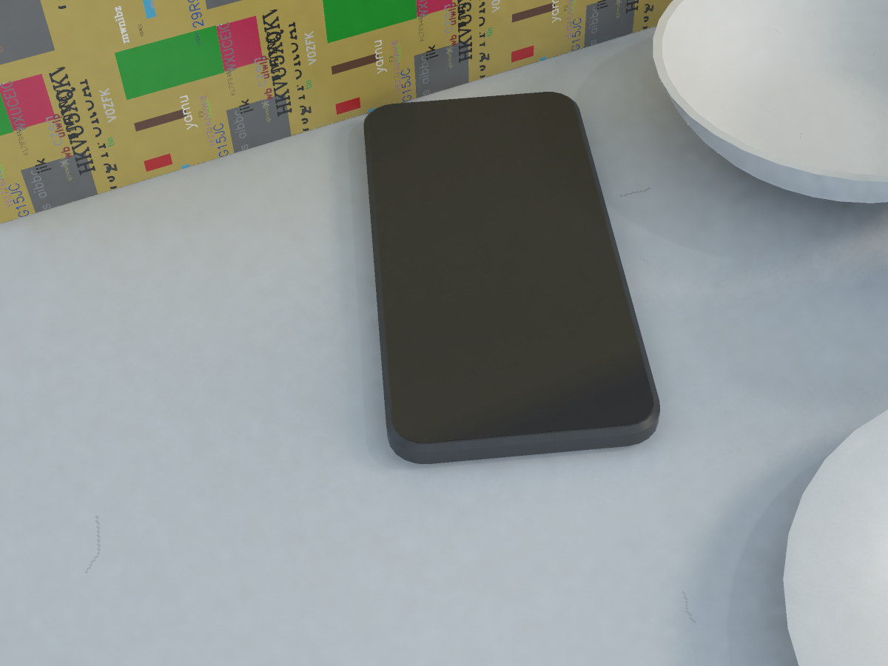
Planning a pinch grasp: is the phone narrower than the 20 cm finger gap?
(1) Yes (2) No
1
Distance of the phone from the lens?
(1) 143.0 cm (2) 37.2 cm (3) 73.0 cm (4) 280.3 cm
2
